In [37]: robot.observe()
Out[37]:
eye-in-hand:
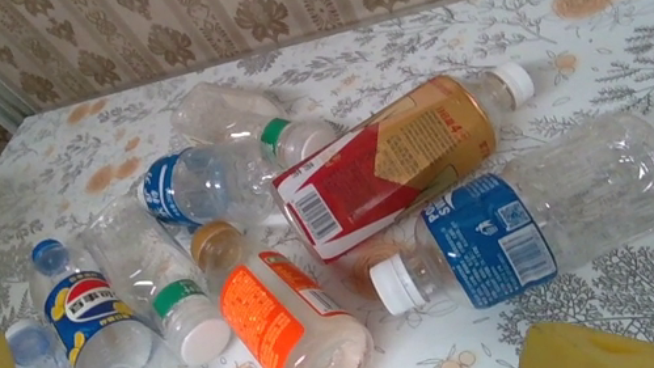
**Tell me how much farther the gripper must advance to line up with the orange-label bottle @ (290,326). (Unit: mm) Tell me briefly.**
141 mm ahead.

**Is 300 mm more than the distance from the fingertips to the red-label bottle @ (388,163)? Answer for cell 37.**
Yes

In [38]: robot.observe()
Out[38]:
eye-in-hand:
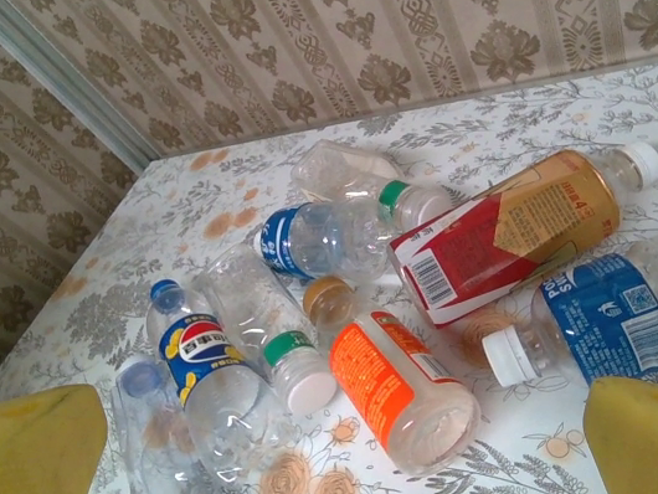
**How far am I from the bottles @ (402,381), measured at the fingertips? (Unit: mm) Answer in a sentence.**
The bottles @ (402,381) are 184 mm away.

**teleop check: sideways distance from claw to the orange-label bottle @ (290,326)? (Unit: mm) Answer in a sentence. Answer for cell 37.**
That's 16 mm to the right.

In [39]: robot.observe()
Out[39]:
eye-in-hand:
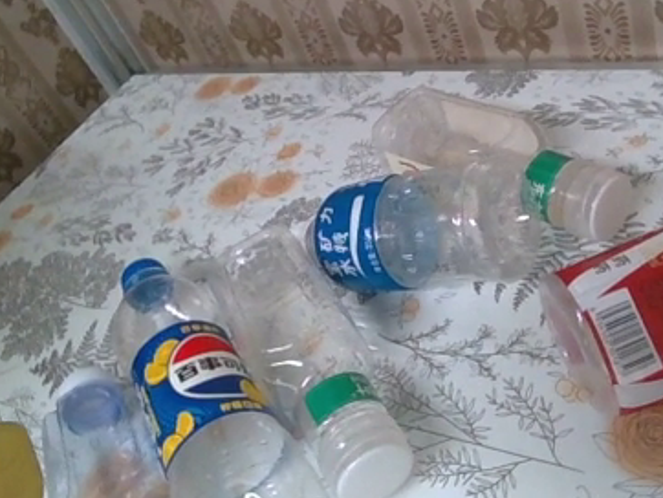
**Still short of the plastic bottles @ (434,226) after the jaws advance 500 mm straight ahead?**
No

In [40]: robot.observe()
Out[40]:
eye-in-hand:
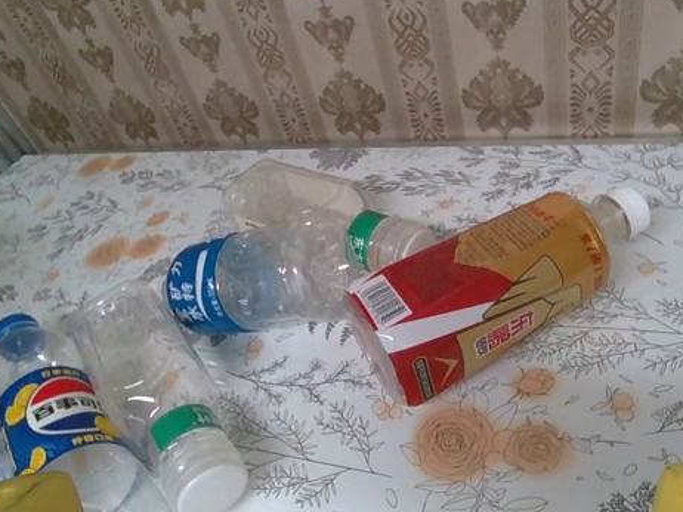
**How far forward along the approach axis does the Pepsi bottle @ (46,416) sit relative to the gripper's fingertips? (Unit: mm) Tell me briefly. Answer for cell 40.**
182 mm ahead.

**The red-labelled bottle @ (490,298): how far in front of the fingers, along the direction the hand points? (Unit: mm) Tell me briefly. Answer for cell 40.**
About 193 mm along the axis.

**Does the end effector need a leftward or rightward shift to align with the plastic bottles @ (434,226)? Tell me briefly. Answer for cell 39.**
Right, no doubt.

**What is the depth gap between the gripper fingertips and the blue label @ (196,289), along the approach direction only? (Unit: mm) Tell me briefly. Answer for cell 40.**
Approximately 261 mm.

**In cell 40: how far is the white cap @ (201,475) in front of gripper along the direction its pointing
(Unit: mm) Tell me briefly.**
146 mm forward.

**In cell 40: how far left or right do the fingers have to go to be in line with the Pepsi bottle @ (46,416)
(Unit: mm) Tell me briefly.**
About 171 mm to the left.

